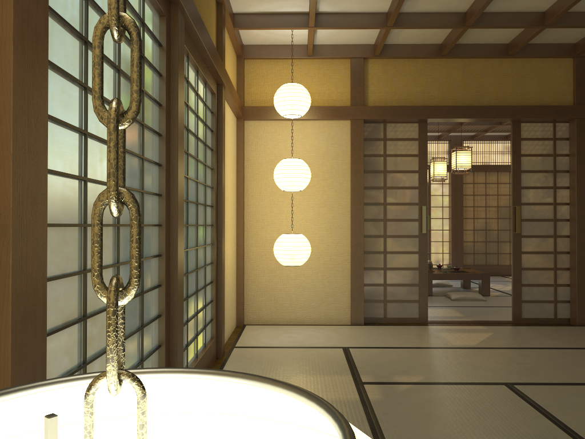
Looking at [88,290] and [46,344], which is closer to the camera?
[46,344]

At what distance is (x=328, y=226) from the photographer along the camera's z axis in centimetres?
553

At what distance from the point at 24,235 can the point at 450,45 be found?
4.92 meters

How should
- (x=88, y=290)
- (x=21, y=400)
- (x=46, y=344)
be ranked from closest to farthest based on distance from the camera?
(x=21, y=400) < (x=46, y=344) < (x=88, y=290)

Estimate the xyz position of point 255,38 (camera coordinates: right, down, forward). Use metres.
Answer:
(-0.39, -1.90, 5.32)

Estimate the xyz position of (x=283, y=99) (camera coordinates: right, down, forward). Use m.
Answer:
(-0.08, -1.12, 4.72)

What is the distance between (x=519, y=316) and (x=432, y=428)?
3.44m

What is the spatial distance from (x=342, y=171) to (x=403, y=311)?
1689 millimetres

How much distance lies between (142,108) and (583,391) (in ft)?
10.4

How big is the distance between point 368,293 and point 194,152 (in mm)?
3002

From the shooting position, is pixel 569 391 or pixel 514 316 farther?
pixel 514 316

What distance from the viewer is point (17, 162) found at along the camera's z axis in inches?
44.5

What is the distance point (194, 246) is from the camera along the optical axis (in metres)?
3.38

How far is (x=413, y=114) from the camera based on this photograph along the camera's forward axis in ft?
17.9

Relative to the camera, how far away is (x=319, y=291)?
552cm

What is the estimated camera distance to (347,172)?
553cm

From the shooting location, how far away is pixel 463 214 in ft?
35.6

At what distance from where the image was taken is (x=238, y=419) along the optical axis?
32 cm

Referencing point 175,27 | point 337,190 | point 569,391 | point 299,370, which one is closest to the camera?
point 175,27

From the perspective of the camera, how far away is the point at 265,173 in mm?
5547

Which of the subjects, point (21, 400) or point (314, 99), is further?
point (314, 99)

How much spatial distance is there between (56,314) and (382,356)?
3146 millimetres

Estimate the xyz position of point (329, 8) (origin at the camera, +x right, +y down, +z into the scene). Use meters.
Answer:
(0.34, -1.91, 4.58)
